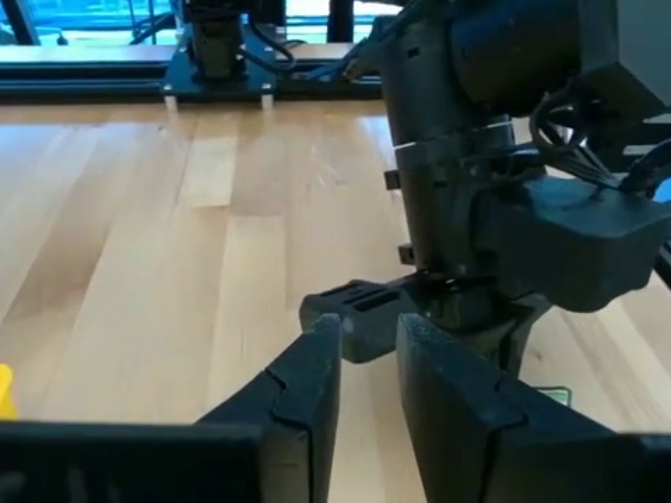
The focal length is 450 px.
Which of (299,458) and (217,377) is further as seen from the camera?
(217,377)

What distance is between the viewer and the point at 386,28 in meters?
0.21

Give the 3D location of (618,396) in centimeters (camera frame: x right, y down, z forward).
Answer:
(16.8, 8.6, 27.4)

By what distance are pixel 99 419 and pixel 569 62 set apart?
0.28m

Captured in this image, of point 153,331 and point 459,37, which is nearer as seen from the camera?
point 459,37

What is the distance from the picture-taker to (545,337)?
303mm

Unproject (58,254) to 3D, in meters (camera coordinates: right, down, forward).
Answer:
(-0.210, 0.003, 0.329)

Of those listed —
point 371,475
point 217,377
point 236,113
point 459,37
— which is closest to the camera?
point 459,37

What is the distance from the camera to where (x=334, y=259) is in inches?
13.55

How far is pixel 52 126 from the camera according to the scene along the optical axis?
18.11 inches

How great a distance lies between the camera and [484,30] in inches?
6.72

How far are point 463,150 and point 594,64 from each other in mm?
64

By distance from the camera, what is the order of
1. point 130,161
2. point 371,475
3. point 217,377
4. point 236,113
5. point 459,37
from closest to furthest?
point 459,37 < point 371,475 < point 217,377 < point 130,161 < point 236,113

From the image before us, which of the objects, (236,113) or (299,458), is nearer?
(299,458)

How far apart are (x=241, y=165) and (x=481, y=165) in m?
0.28

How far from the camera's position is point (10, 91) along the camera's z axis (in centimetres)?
48.6

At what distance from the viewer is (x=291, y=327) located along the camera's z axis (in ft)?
0.97

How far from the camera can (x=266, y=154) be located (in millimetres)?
442

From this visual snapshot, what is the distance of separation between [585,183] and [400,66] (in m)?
0.09

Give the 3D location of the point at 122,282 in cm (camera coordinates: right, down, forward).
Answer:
(-15.2, 2.2, 31.4)

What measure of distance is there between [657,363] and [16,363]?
39.8 cm

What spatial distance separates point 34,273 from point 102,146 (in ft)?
0.57

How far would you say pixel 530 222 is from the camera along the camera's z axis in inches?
7.09
